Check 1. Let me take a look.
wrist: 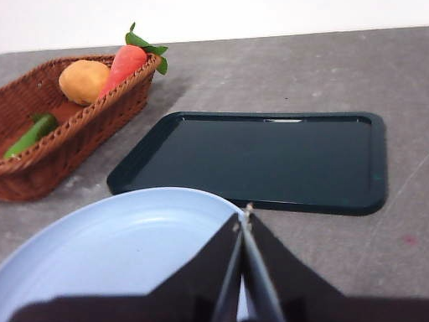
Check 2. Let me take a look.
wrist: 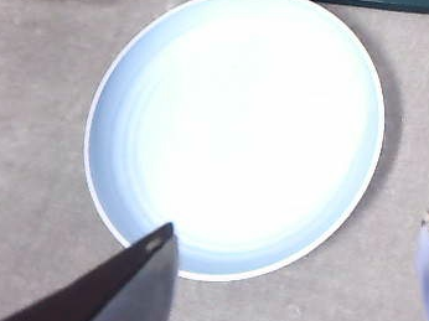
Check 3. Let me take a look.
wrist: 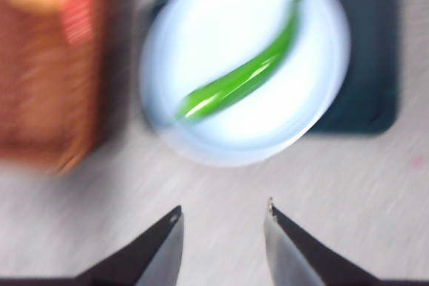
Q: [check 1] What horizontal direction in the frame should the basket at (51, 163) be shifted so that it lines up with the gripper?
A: Right
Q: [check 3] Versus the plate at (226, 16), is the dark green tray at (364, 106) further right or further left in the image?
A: Right
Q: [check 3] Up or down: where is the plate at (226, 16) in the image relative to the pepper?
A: Up
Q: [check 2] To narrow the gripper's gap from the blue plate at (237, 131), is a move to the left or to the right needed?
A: Left
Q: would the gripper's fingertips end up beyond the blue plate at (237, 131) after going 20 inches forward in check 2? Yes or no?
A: Yes
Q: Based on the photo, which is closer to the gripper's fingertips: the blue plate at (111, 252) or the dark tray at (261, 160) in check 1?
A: The blue plate
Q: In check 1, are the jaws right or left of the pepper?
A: Right
